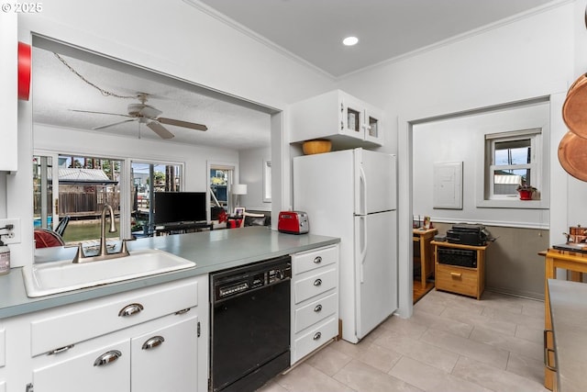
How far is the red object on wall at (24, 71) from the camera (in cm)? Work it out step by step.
Edge pixels: (24, 42), (24, 100)
Actual span ~ 24.1 cm
Span in the image = 100 - 42 = 58 px
Focal length ~ 290 px
Distance = focal length * actual span / span in the image = 290 * 24.1 / 58 = 120.5 cm
